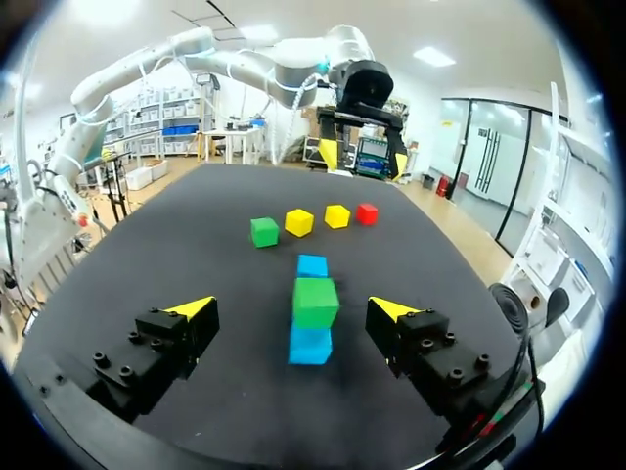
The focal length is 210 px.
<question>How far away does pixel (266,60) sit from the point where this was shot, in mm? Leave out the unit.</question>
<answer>370</answer>
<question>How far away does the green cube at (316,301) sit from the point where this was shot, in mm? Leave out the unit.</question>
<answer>142</answer>
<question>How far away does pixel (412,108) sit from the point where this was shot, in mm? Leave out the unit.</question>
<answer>3620</answer>
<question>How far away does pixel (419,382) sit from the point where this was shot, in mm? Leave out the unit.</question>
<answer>45</answer>
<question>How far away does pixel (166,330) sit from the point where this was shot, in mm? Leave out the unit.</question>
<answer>59</answer>
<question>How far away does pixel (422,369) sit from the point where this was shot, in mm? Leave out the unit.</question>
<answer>46</answer>
